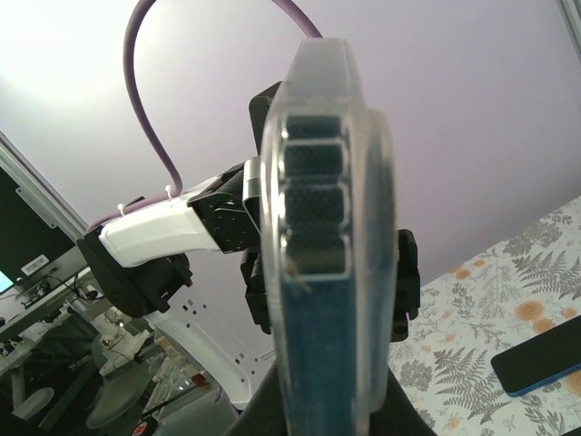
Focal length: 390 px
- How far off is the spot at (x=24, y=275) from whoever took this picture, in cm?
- 91 cm
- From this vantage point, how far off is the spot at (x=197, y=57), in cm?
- 72 cm
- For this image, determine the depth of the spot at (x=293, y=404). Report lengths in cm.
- 6 cm
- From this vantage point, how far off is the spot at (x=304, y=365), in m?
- 0.06 m
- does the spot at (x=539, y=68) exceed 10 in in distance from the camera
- yes
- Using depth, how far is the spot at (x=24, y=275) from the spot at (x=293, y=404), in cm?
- 103 cm
